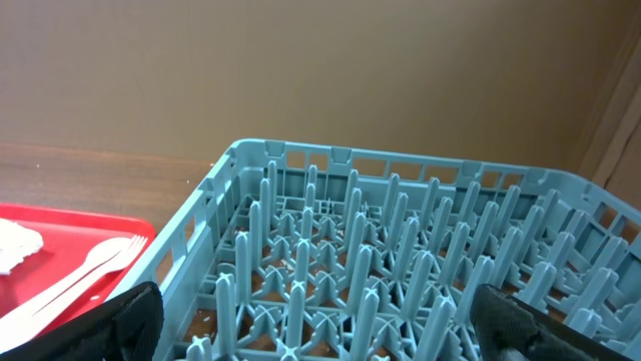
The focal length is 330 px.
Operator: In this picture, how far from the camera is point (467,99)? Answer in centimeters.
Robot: 56.5
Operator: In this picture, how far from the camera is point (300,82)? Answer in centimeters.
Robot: 55.9
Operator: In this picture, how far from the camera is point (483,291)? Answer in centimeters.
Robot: 9.0
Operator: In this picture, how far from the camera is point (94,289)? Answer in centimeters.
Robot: 31.7
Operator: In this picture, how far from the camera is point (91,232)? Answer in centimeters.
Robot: 39.9
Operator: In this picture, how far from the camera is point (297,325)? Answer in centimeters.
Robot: 26.8
